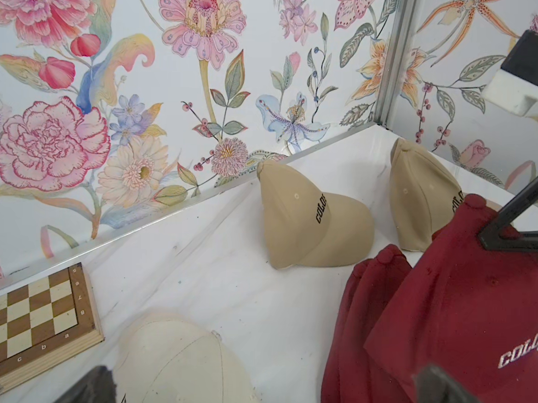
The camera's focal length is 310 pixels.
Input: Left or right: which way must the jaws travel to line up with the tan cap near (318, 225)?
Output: Right.
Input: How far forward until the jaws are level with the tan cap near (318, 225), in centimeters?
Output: Approximately 36.7 centimetres.
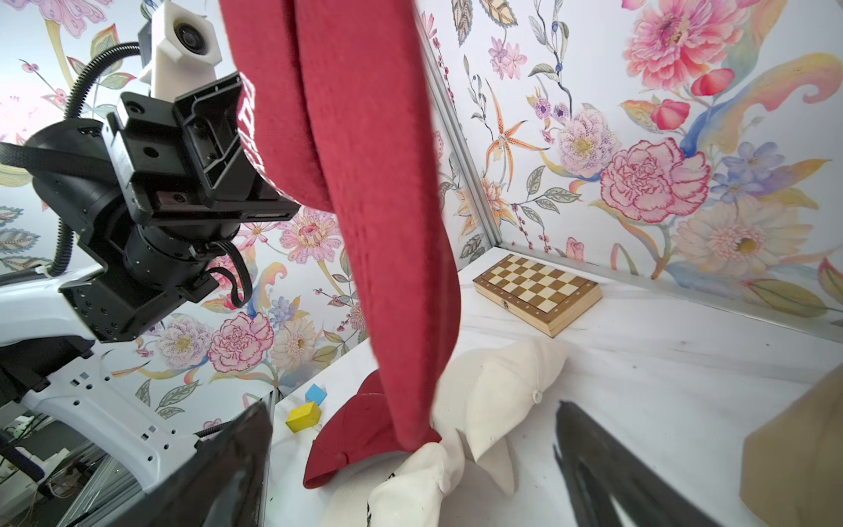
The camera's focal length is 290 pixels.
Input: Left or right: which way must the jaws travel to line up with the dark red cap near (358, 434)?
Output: Left.
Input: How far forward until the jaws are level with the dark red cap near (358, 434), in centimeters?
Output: Approximately 19.2 centimetres.
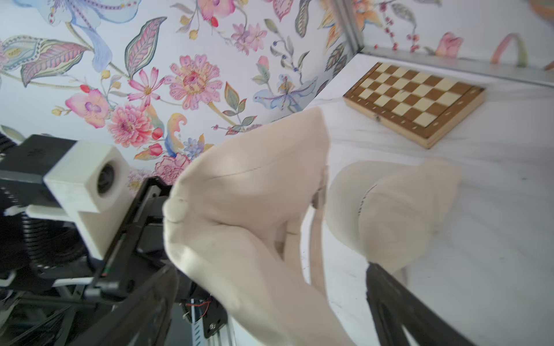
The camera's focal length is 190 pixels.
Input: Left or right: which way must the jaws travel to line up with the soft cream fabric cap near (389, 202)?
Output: Right.
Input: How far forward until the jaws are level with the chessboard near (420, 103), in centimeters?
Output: Approximately 32.7 centimetres.
